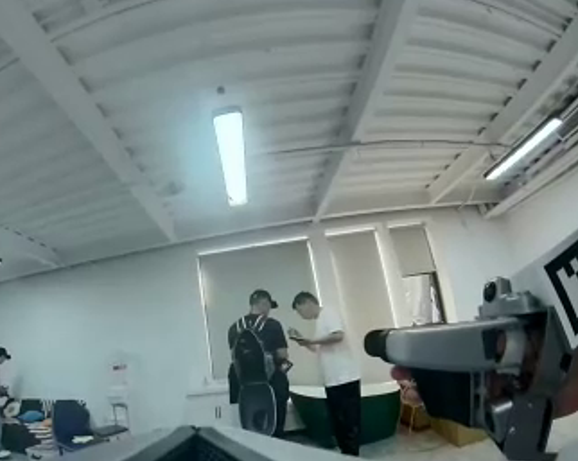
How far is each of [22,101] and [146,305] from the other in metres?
2.72

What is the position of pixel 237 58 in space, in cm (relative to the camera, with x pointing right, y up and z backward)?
(-24.3, 106.1, -158.2)

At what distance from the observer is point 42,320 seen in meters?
2.65

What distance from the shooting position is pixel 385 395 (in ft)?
8.20

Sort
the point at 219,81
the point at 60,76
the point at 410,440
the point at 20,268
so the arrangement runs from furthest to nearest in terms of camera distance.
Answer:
the point at 20,268 → the point at 410,440 → the point at 219,81 → the point at 60,76

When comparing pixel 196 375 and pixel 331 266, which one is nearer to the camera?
pixel 196 375

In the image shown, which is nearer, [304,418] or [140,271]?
[304,418]

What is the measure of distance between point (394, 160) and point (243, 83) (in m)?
1.96

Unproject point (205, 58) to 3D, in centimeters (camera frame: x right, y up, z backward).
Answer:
(-42.0, 105.1, -150.5)

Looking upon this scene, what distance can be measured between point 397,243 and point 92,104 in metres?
3.92

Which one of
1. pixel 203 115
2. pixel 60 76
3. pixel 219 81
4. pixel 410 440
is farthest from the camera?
pixel 410 440

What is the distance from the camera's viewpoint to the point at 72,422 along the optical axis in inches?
61.35

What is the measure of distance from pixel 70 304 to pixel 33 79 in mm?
3111

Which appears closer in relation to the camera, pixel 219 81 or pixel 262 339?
pixel 219 81

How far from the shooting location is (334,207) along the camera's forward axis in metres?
3.66

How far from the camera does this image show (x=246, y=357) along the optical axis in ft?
6.26

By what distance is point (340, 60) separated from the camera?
1801 millimetres

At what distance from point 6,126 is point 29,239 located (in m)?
2.01

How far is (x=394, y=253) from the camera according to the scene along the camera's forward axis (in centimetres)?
383.2

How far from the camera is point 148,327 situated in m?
2.96

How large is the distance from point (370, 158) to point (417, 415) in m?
2.66

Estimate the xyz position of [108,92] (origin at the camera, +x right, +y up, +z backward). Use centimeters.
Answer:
(-104.1, 94.5, -142.1)

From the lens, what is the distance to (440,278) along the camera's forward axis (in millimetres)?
3905
